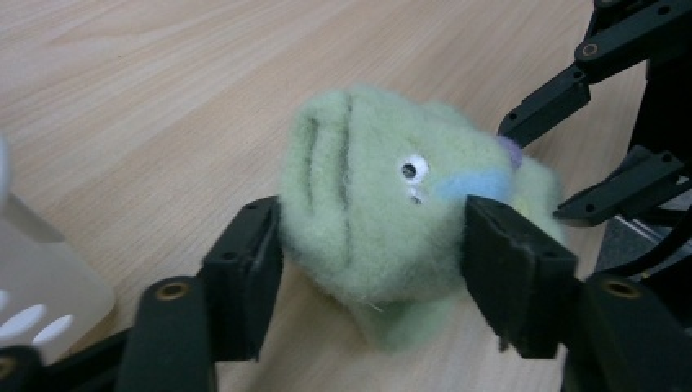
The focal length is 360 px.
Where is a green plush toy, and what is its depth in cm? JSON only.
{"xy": [390, 159], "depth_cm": 9.5}
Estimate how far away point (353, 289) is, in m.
0.09
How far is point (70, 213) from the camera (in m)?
0.13
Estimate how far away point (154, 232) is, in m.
0.13
